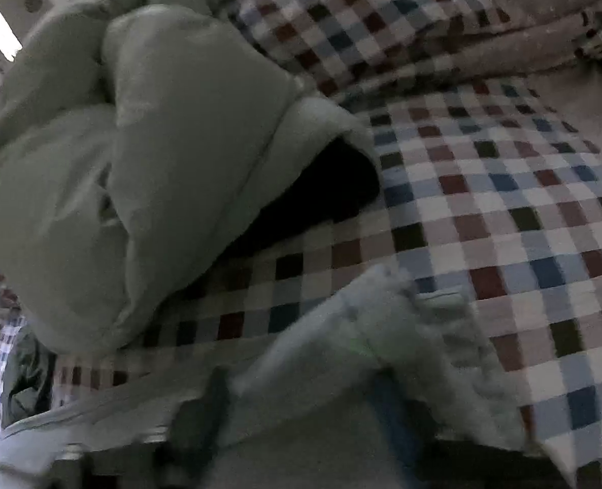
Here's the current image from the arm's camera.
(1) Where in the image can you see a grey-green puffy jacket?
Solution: (x=132, y=144)
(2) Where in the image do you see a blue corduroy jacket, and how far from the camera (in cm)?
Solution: This photo doesn't show any blue corduroy jacket.
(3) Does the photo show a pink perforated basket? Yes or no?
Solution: no
